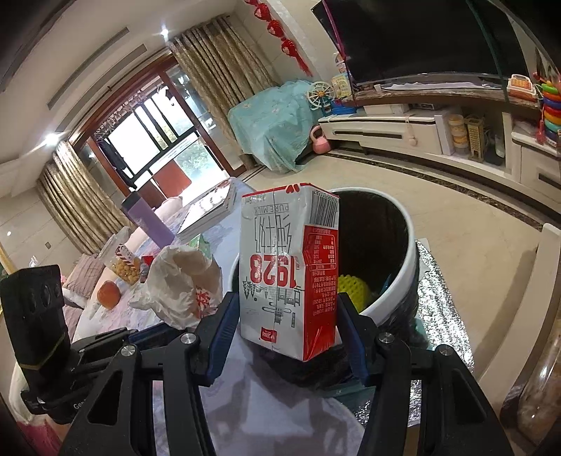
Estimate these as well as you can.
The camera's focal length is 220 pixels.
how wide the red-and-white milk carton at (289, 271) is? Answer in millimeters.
52 millimeters.

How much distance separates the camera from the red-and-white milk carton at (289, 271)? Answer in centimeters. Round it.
10 centimeters.

